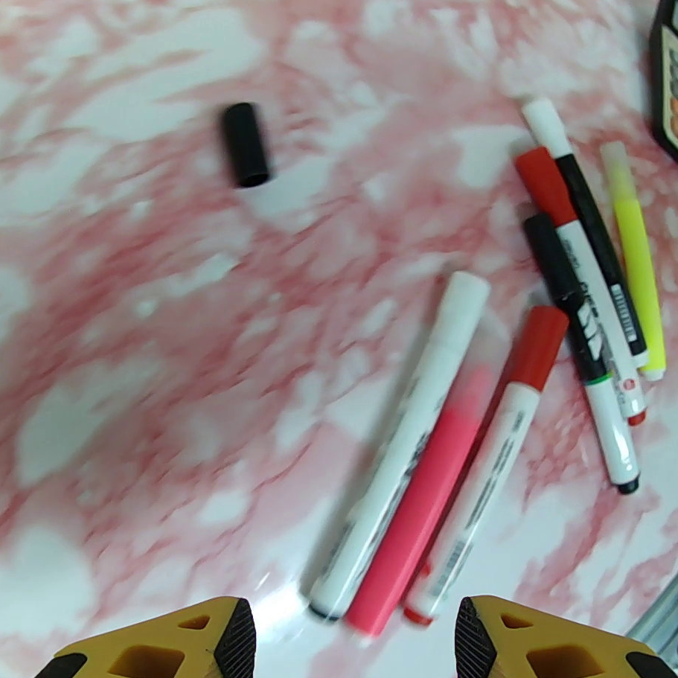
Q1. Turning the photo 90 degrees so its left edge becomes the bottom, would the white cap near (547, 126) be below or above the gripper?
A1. above

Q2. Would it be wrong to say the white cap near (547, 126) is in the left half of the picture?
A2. yes

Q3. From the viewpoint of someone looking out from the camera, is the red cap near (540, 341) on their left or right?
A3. right

